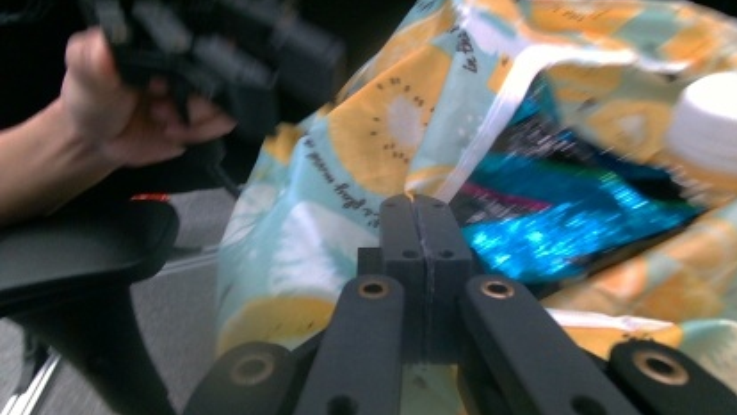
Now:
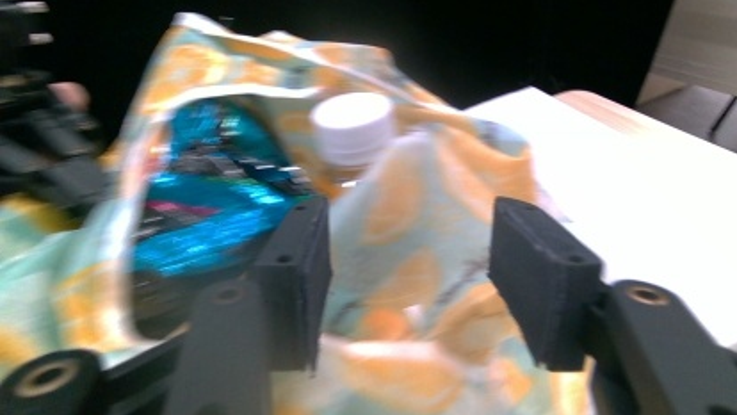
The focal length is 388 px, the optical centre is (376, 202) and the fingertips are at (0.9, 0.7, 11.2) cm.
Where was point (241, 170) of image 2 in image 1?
[594, 159]
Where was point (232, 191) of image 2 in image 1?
[580, 185]
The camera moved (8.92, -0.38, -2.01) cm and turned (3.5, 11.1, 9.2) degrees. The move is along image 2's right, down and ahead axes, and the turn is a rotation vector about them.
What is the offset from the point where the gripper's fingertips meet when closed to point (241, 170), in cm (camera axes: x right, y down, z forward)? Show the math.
In image 1: (594, 159)
Lens distortion: small
Corrected for the turn = (594, 159) rotated by (-3.5, -11.1, -9.2) degrees = (496, 160)
Shift in x = 496 - 241 = 255 px
Pixels from centre = 496 - 376 = 120 px
Depth = (focal length × move right - pixels from centre × move ahead) / shift = (388 × 8.92 - 120 × (-2.01)) / 255 = (3460.96 - (-241.2)) / 255 = 3702.16 / 255 = 14.5 cm
Right of the camera = (x - centre x) × depth / focal length = (241 - 376) × 14.5 / 388 = -5.0 cm
Down from the camera = (y - centre y) × depth / focal length = (170 - 202) × 14.5 / 388 = -1.2 cm
Offset = (right, down, depth) - fingertips = (-5.0, -1.2, 14.5) - (0.9, 0.7, 11.2) = (-5.9, -1.9, 3.3) cm
Would closing now pinch that exact spot? no
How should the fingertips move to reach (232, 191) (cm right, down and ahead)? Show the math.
In image 1: (580, 185)
Lens distortion: small
Corrected for the turn = (580, 185) rotated by (-3.5, -11.1, -9.2) degrees = (489, 185)
Shift in x = 489 - 232 = 257 px
Pixels from centre = 489 - 376 = 113 px
Depth = (focal length × move right - pixels from centre × move ahead) / shift = (388 × 8.92 - 113 × (-2.01)) / 257 = (3460.96 - (-227.13)) / 257 = 3688.09 / 257 = 14.4 cm
Right of the camera = (x - centre x) × depth / focal length = (232 - 376) × 14.4 / 388 = -5.3 cm
Down from the camera = (y - centre y) × depth / focal length = (191 - 202) × 14.4 / 388 = -0.4 cm
Offset = (right, down, depth) - fingertips = (-5.3, -0.4, 14.4) - (0.9, 0.7, 11.2) = (-6.2, -1.1, 3.2) cm
Would closing now pinch that exact spot? no
